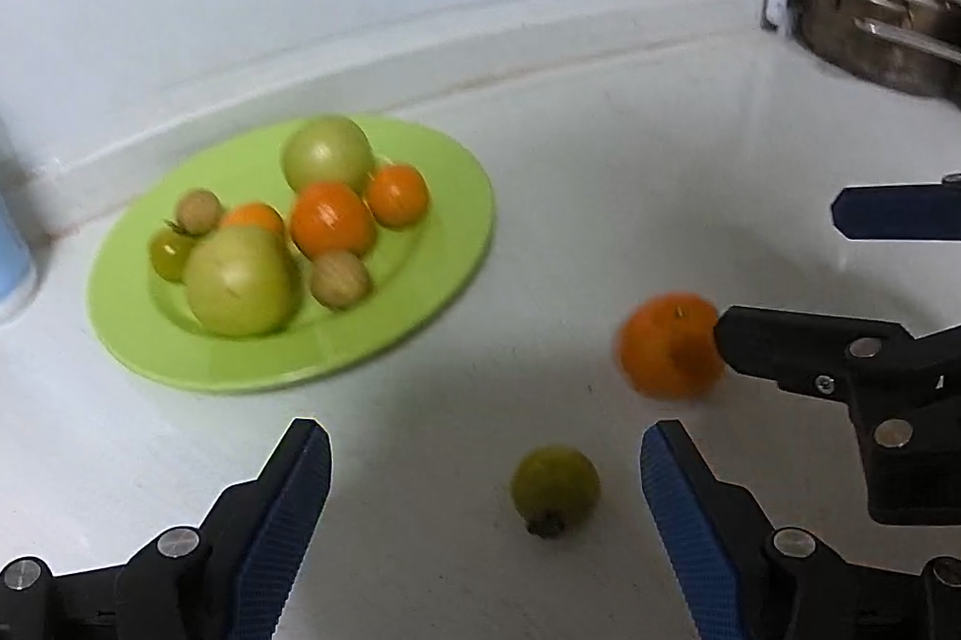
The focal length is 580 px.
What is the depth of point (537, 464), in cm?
17.2
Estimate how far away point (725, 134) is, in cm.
37.2
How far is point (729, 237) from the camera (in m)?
0.287
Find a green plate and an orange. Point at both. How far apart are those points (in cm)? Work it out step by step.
Green plate: at (421, 266), depth: about 25.9 cm
Orange: at (667, 352), depth: about 19.6 cm
Difference across the image: about 9.8 cm
Depth difference = 25.9 - 19.6 = 6.3 cm
Total distance = sqrt(difference across the image^2 + depth difference^2) = sqrt(9.8^2 + 6.3^2) = 11.7 cm
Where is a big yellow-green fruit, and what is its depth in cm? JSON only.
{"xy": [243, 279], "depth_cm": 21.5}
